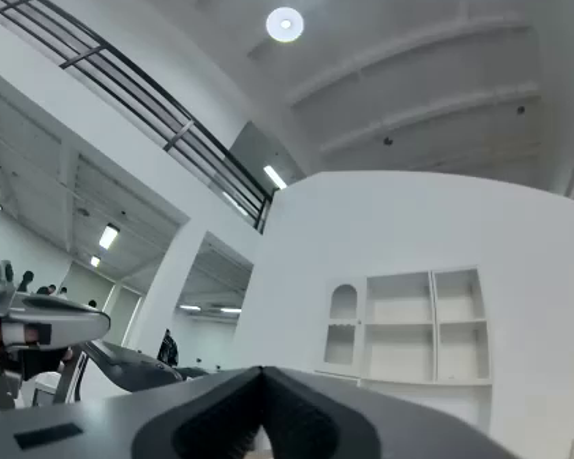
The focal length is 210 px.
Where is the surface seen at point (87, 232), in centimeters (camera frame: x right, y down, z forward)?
(-385.1, -11.1, 298.2)

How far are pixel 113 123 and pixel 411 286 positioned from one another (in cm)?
275.6

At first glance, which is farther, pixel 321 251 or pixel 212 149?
pixel 212 149

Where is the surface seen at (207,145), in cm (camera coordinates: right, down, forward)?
(-105.6, -119.3, 266.5)

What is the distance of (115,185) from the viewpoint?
2.042 metres

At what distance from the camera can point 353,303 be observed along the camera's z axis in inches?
49.10

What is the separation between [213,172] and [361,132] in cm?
371.2

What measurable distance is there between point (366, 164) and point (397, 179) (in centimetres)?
346.3

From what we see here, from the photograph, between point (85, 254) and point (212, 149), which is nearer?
point (212, 149)

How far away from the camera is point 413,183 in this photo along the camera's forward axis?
1.891 metres

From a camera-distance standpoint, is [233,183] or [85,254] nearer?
[233,183]

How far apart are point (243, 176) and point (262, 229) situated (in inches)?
35.25

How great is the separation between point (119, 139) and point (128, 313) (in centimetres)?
580.1

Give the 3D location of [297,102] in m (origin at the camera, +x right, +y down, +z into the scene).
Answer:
(0.286, -2.895, 4.459)

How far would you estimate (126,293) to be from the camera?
4.972 m

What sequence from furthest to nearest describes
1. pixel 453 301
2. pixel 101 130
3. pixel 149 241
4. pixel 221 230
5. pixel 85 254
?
pixel 85 254 > pixel 149 241 > pixel 221 230 > pixel 101 130 > pixel 453 301

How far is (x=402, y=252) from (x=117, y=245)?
445.4 centimetres

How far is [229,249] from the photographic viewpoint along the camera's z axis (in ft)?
7.608

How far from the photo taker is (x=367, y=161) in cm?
513.3

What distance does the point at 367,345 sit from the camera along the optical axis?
1097mm

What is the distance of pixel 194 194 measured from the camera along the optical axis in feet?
6.629

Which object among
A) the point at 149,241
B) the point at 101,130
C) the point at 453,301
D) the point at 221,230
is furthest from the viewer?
the point at 149,241

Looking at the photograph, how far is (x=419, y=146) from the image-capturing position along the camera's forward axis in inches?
174.44
